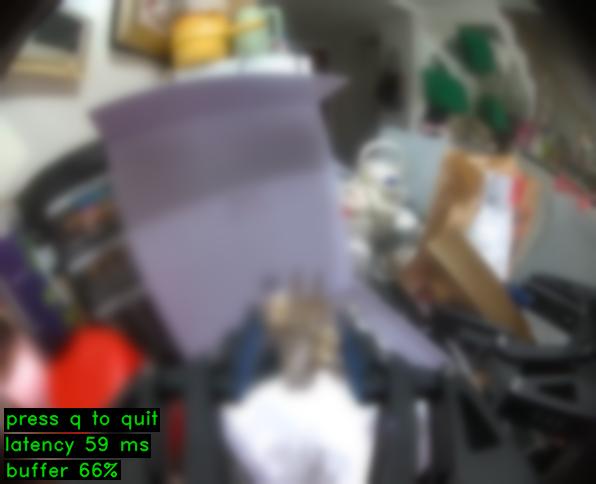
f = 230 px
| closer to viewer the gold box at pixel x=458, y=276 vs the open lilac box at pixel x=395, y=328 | the gold box |
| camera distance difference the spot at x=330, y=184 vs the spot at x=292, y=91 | 6.8 cm |
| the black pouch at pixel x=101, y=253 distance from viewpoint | 14.5 cm |
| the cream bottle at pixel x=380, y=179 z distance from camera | 37.2 cm |
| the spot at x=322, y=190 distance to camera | 24.2 cm |
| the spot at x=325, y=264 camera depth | 26.3 cm |
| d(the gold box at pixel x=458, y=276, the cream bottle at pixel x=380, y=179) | 31.3 cm |
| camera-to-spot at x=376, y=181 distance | 38.1 cm |
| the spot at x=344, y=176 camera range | 66.9 cm |
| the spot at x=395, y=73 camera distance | 145.5 cm |
